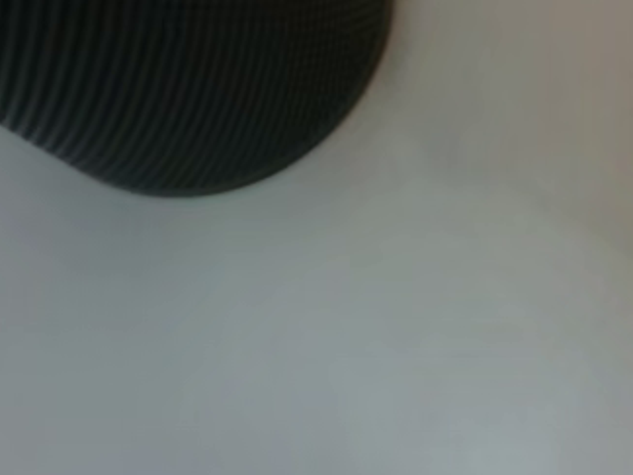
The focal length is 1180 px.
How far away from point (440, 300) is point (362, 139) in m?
0.034

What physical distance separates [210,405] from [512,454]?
5.6cm

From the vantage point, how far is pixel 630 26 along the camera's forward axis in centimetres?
21.7

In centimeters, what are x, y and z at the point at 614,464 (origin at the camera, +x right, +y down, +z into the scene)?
(5.2, 4.0, 20.3)

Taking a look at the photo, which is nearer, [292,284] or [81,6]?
[81,6]

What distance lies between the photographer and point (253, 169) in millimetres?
219

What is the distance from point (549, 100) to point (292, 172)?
0.166 feet

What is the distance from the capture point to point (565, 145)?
0.215 m

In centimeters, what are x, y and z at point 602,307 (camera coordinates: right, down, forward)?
(5.1, 1.3, 20.8)

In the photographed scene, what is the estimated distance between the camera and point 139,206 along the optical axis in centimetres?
23.1

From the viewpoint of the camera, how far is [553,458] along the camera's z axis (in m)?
0.205

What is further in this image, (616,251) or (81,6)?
(616,251)

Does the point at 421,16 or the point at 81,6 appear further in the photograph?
the point at 421,16

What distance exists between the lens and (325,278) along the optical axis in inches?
8.69

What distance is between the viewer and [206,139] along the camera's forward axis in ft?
0.649

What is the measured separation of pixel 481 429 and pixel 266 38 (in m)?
0.080

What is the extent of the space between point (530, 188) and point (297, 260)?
4.5cm

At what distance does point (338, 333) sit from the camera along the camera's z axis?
21.8 centimetres

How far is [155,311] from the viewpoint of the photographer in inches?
8.92

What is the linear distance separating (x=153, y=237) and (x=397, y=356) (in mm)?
53

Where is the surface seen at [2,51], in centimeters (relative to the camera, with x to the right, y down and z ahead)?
(-3.8, -2.3, 15.2)
